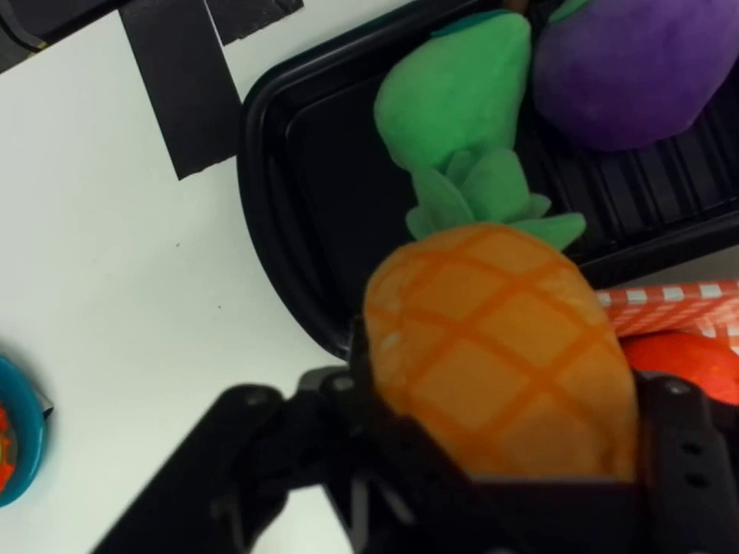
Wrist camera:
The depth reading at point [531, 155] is 28.2 cm.
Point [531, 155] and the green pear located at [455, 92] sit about 7.2 cm from each other.
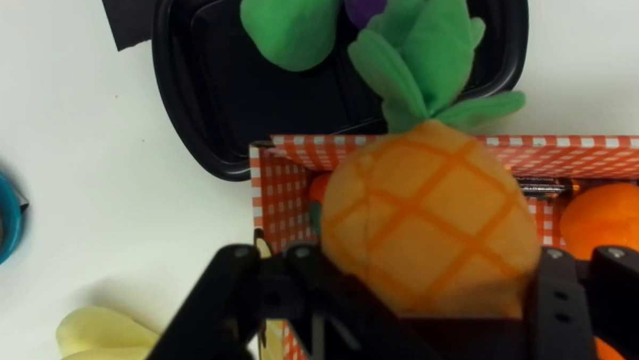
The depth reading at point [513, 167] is 23.5 cm.
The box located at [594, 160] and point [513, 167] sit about 4.2 cm from each other.
